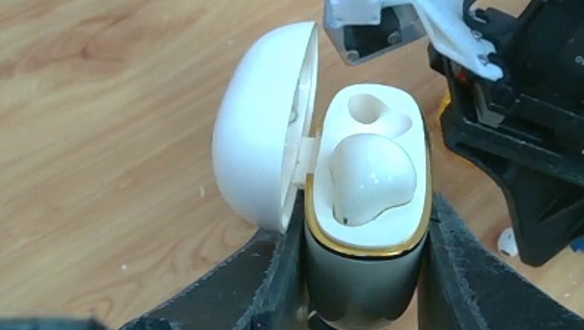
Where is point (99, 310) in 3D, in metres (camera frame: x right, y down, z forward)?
(-0.106, 0.080, 0.379)

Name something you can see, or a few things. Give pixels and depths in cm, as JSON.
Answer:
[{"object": "charging case", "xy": [364, 289], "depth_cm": 11.1}]

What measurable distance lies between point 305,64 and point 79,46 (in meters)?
0.389

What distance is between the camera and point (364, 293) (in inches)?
4.38

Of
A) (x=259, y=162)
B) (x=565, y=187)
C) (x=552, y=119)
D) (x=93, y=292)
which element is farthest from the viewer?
(x=93, y=292)

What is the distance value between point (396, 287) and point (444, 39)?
0.566 feet

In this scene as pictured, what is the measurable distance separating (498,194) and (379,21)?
0.714 feet

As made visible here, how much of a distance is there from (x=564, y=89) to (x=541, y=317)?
205 millimetres

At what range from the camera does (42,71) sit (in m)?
0.460

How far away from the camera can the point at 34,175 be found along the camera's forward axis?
0.420 meters

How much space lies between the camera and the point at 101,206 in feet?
1.350

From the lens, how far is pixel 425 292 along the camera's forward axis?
0.116 m

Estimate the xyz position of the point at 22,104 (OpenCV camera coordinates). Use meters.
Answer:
(-0.176, -0.041, 0.446)

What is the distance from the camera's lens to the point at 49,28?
1.575 feet

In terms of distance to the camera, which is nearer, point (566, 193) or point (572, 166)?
point (572, 166)

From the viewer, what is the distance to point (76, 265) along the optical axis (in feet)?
1.286

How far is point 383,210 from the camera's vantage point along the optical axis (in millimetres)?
110
